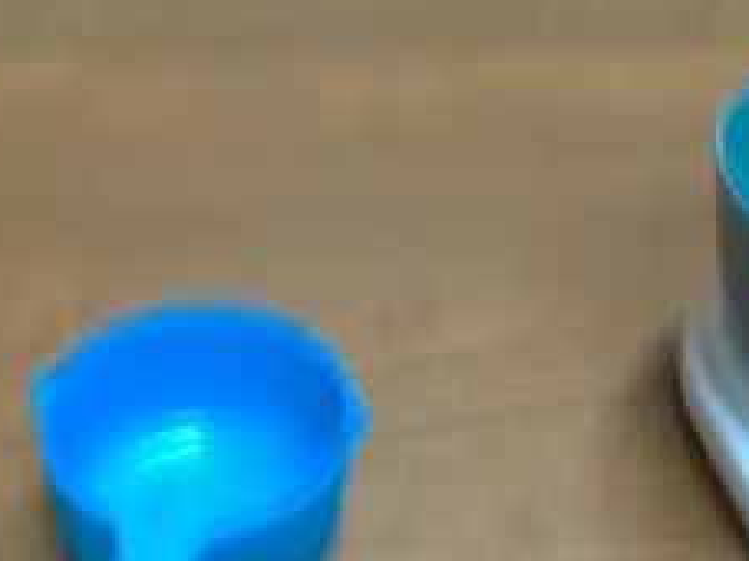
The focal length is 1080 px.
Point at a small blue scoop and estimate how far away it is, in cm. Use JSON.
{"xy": [196, 407], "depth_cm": 33.7}
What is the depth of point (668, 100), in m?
0.56
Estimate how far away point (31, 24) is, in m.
0.62
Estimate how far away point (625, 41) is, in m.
0.64
